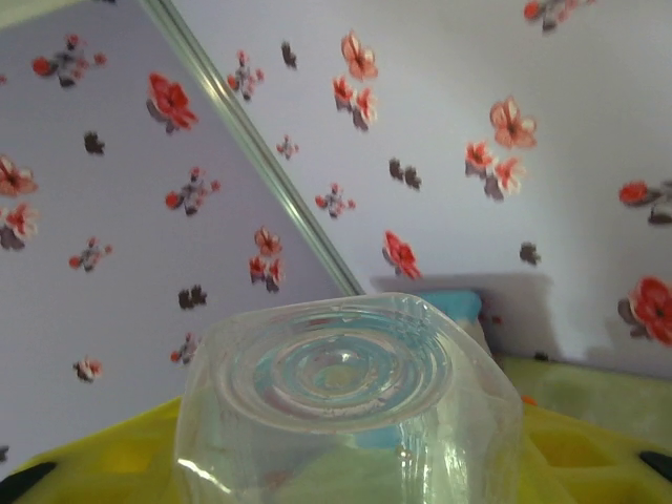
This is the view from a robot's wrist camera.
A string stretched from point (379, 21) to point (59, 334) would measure 69.8 cm.
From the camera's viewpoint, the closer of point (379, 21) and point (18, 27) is point (379, 21).
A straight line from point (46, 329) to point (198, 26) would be 61.5 cm long.
